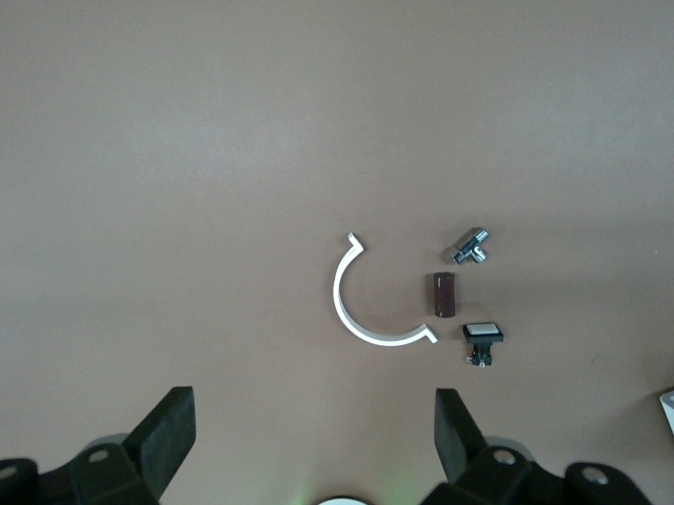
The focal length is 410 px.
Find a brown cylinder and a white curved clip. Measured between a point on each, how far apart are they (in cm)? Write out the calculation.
Brown cylinder: at (443, 279), depth ~ 57.3 cm
White curved clip: at (390, 341), depth ~ 59.8 cm
Offset in the image plane ~ 11.7 cm
Depth offset = 59.8 - 57.3 = 2.5 cm
Total distance = sqrt(offset in the image plane**2 + depth offset**2) = sqrt(11.7**2 + 2.5**2) = 12.0 cm
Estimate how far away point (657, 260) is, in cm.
57.4
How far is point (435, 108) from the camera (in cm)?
55.1
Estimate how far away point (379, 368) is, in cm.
62.9
